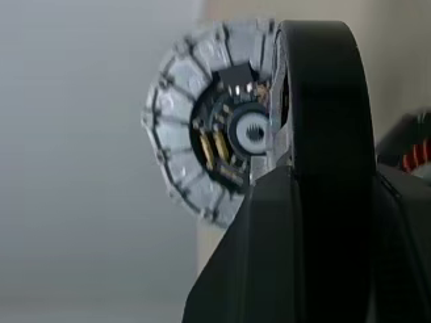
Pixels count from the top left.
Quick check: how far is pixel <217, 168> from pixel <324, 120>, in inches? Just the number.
5.3

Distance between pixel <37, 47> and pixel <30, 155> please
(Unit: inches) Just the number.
9.2

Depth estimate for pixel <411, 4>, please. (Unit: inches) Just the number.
8.6

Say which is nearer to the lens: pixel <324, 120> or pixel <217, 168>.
pixel <324, 120>

